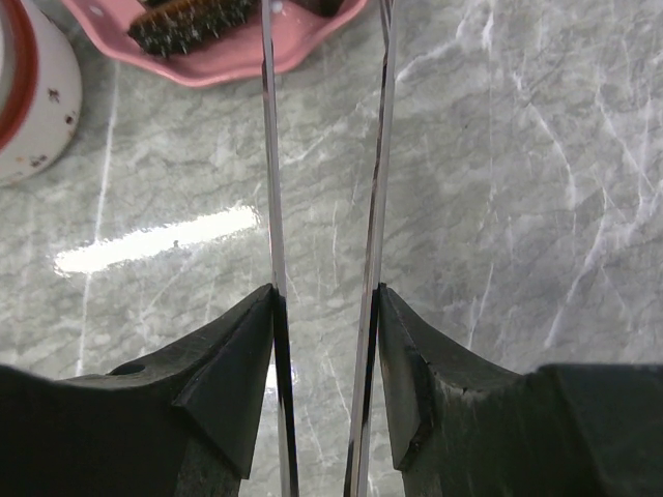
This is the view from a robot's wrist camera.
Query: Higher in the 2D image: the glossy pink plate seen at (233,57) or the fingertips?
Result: the glossy pink plate seen at (233,57)
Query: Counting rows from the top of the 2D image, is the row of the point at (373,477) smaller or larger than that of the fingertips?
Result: larger
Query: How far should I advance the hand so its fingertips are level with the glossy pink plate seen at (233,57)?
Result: ~148 mm
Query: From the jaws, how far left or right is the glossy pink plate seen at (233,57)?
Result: left: 56 mm
